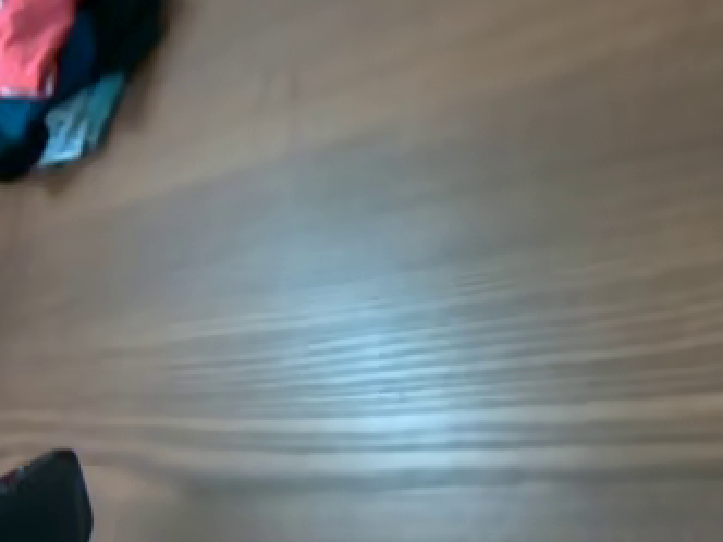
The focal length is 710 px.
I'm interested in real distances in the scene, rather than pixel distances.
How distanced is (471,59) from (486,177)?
0.100m

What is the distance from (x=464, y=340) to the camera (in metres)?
0.439

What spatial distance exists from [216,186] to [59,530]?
0.556m

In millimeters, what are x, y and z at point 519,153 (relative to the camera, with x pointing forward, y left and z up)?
(456, -105, 78)

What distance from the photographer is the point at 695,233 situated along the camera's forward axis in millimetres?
372

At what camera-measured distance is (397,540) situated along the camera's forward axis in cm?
42.7

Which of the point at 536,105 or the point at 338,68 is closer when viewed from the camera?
the point at 536,105

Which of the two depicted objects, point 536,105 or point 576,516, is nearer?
point 576,516

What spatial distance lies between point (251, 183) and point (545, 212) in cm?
27.2

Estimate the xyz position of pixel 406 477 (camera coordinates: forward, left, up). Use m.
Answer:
(0.436, -0.028, -0.125)

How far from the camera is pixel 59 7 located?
70.8 cm

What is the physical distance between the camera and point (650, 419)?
0.359 m

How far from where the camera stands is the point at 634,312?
1.246 ft

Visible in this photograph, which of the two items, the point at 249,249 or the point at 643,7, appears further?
the point at 249,249

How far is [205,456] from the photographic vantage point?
1.769 feet

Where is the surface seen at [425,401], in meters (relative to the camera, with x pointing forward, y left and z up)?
(0.443, -0.041, -0.081)

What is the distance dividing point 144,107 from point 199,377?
319 millimetres

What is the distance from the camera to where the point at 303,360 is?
512mm

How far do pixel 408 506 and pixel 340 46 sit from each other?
372 millimetres

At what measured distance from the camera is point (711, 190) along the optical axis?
1.226 ft

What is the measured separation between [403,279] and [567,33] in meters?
0.202

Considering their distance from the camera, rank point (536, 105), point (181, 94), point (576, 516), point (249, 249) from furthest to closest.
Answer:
point (181, 94), point (249, 249), point (536, 105), point (576, 516)

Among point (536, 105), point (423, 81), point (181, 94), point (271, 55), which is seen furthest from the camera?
point (181, 94)
